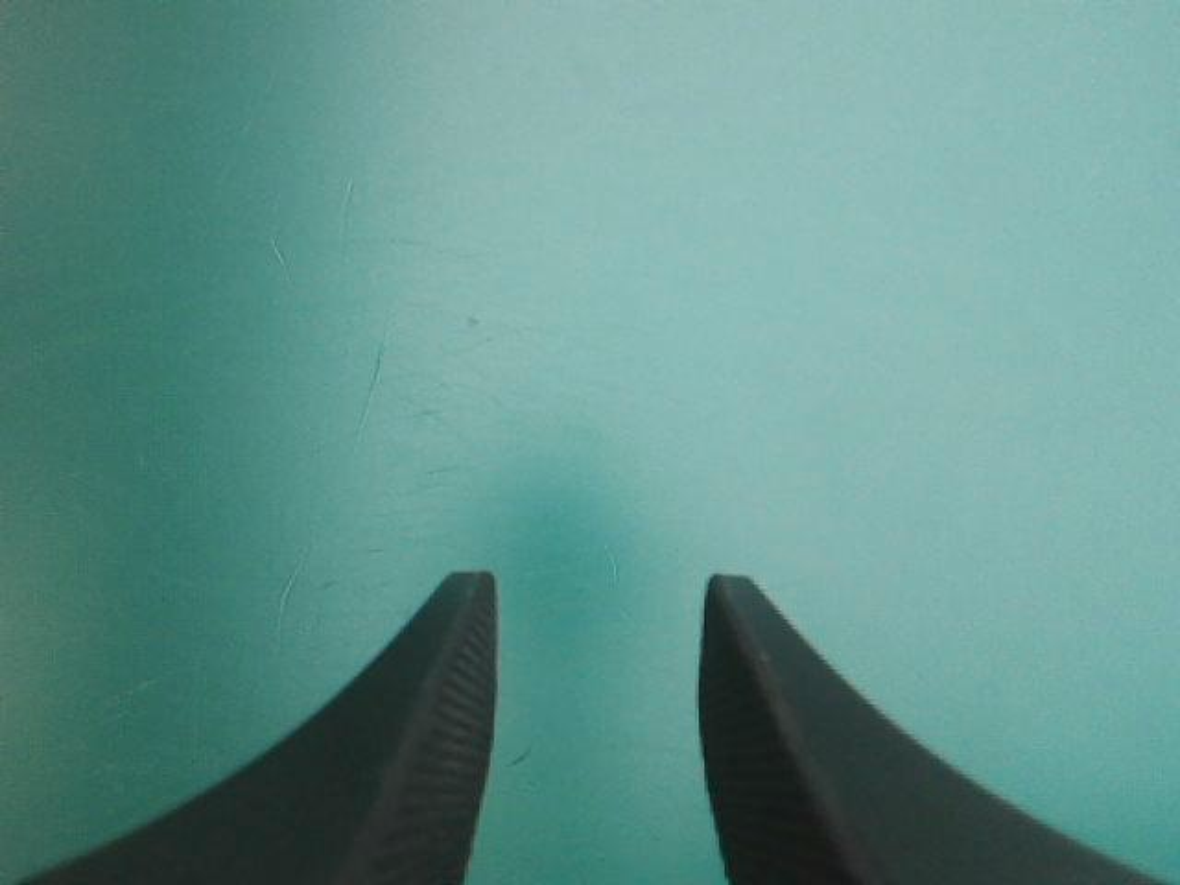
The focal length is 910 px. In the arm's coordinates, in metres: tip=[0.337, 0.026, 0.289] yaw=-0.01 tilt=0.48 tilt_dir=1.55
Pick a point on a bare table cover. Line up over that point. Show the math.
Bare table cover: at (738, 279)
Going straight down, the gripper lands at: (582, 556)
Offset right in the image ≈ 0.056 m
Offset up in the image ≈ 0.105 m
Image right, in the arm's axes = (cos(yaw), sin(yaw)) = (cos(-0.01), sin(-0.01)) = (1.000, -0.010)
Image up, in the arm's axes = (-sin(yaw), cos(yaw)) = (0.010, 1.000)
Move = offset right * image right + offset up * image up = 0.056 * (1.000, -0.010) + 0.105 * (0.010, 1.000) = (0.057, 0.104) m
New position = tip + move = (0.337, 0.026) + (0.057, 0.104) = (0.394, 0.130) m
Length of the move = sqrt(0.057^2 + 0.104^2) = 0.119 m
Lined up already (within 0.02 m)? 0.119 >= 0.02, so no
